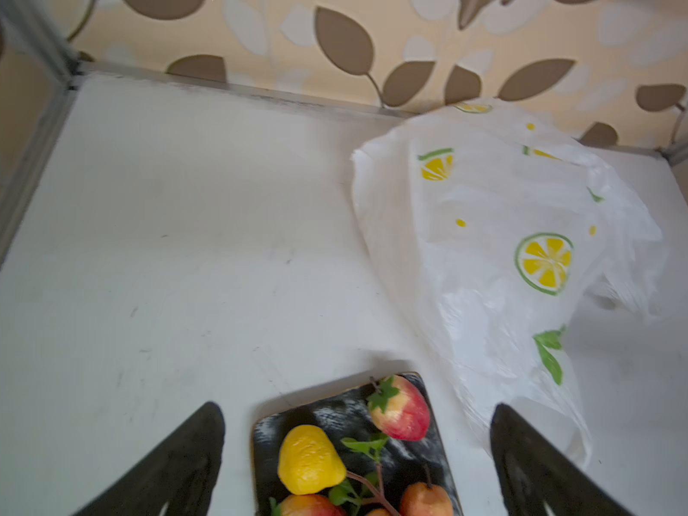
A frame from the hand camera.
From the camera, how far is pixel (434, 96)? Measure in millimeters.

518 mm

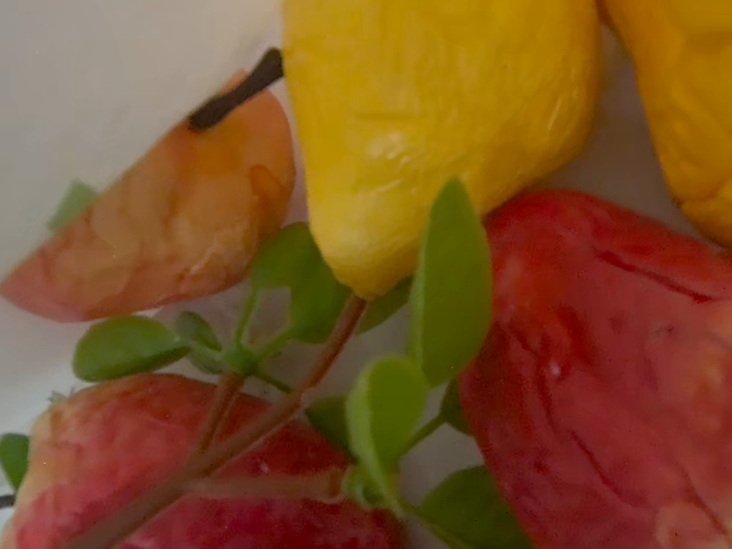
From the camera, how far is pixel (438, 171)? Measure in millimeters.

82 mm

